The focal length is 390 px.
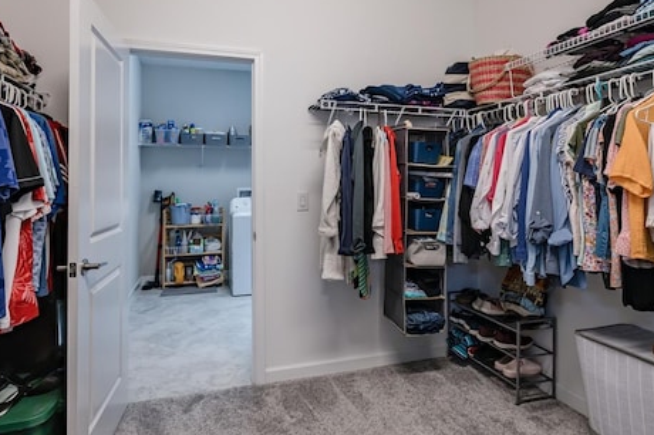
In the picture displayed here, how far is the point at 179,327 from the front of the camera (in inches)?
139

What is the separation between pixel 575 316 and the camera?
2285mm

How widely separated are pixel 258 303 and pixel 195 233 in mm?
2750

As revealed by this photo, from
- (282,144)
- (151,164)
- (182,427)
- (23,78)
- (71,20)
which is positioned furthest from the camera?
(151,164)

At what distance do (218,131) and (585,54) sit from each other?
13.3 ft

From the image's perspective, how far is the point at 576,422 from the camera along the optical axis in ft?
7.03

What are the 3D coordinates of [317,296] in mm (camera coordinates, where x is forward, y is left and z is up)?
(2643, 63, -513)

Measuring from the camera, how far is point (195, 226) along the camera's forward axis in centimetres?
484

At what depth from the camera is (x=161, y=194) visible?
4.87 metres

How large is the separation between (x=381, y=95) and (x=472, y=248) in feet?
3.58

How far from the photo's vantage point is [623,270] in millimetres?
1613

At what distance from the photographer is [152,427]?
2.08 meters

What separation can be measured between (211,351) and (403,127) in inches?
84.9

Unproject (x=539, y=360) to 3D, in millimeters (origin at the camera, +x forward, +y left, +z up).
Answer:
(2523, -1309, -873)

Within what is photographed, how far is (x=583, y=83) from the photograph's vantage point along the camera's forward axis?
1.90m

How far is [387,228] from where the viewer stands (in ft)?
7.46

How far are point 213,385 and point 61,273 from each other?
1.15m

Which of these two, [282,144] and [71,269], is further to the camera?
[282,144]

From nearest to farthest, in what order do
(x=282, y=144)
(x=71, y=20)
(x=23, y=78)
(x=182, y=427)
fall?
(x=71, y=20) < (x=23, y=78) < (x=182, y=427) < (x=282, y=144)

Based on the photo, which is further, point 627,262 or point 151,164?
point 151,164

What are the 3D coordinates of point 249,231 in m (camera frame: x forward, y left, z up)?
(4.58, 0.90, -0.14)

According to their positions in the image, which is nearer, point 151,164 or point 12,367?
point 12,367

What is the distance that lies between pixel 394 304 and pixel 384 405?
1.89ft
